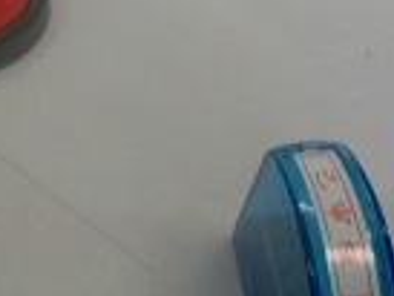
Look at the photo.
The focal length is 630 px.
the blue plastic stamp at pixel (317, 263) z-depth	5.4 inches
camera range to pixel (266, 237)	6.5 inches
3D distance between pixel (18, 35) and the blue plastic stamp at pixel (317, 263)	5.6 inches
pixel (102, 81) camera distance	9.1 inches
camera-to-pixel (274, 13) distance	10.1 inches
distance camera to pixel (329, 193)	5.7 inches
pixel (108, 225) depth value	7.8 inches
d(pixel (156, 32), pixel (329, 193))	4.9 inches
